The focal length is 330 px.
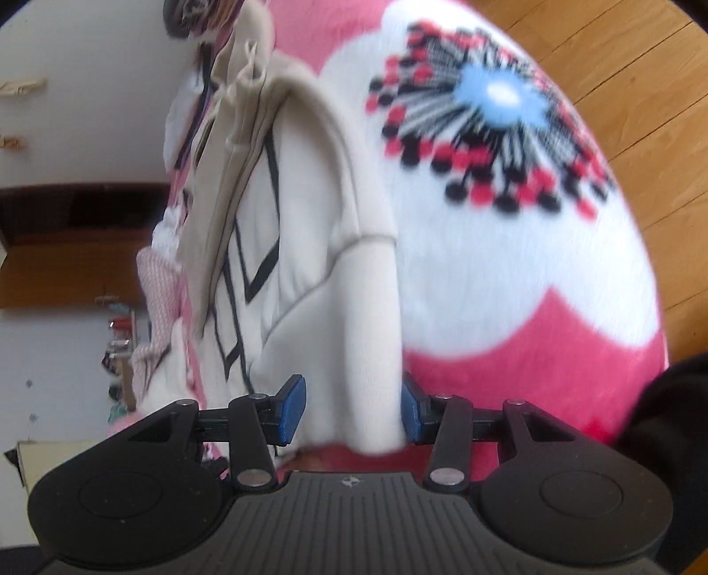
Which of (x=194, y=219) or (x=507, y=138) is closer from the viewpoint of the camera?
(x=507, y=138)

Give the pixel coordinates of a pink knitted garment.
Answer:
(155,283)

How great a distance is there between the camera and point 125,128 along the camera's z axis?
1.37 metres

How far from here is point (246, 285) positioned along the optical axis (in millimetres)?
305

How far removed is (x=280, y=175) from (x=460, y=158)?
13.0 cm

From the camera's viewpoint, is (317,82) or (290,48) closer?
(317,82)

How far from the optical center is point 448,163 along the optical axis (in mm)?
133

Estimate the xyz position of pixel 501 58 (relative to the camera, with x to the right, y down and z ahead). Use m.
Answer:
(0.080, -0.131, 0.127)

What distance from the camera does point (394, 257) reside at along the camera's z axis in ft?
0.48

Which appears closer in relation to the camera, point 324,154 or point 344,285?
point 344,285

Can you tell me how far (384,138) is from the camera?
154 mm

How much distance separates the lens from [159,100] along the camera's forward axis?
130.9 cm

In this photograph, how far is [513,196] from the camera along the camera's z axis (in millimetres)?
119

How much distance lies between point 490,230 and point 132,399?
2.27m

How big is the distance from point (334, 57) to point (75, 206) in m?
2.84

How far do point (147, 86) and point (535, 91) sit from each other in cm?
187.2

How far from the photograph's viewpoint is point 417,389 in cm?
11.2

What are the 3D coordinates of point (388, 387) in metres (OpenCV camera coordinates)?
(0.014, 0.031, 0.119)
